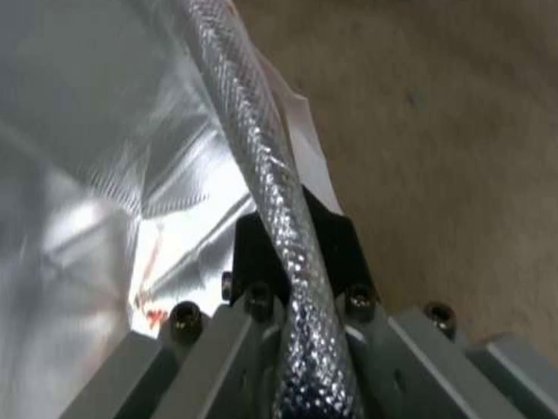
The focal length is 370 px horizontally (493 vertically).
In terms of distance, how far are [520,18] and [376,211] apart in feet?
1.774

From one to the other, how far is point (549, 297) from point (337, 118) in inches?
13.11

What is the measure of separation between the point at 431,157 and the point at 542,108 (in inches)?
9.00

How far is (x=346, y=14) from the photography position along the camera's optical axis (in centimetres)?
77.8

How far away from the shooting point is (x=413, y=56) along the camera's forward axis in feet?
2.325

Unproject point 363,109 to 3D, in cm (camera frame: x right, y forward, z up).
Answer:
(14.1, 62.9, 12.6)

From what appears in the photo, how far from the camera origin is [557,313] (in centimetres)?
43.9

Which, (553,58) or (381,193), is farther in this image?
(553,58)

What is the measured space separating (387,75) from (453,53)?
14.6 cm

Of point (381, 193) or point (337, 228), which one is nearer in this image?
point (337, 228)

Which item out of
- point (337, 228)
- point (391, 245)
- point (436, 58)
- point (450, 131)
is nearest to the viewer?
point (337, 228)

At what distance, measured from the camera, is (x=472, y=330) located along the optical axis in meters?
0.426

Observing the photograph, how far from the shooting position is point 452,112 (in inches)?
24.72

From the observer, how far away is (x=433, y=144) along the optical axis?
1.923 feet

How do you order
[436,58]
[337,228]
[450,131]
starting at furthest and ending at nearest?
[436,58]
[450,131]
[337,228]

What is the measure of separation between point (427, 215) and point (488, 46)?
386 millimetres

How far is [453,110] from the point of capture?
0.630m

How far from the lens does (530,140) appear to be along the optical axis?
1.947 feet

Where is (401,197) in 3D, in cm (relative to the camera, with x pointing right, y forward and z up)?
(16.8, 52.6, 1.2)

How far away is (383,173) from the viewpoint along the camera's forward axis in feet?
1.814

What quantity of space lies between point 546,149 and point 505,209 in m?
0.141

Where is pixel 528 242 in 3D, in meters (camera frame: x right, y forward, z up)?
(0.317, 0.490, -0.031)

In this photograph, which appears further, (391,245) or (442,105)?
(442,105)
